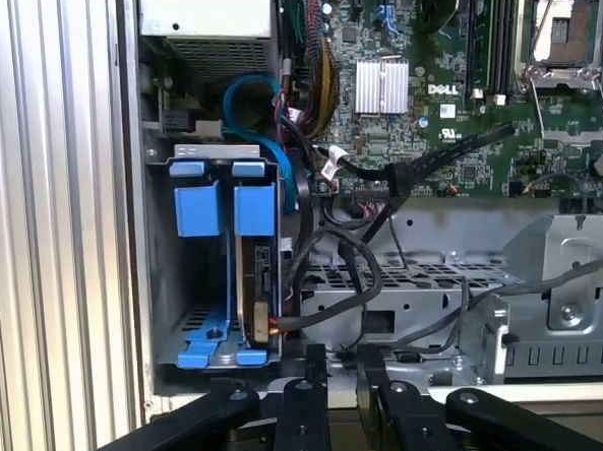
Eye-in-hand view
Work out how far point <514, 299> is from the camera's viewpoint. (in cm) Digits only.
28.3
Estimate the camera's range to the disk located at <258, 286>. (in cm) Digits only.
22.4
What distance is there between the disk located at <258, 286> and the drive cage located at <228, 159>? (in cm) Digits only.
7.1
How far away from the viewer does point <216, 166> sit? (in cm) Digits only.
22.0
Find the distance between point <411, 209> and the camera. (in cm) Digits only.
36.8
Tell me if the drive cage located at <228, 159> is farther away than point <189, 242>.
no
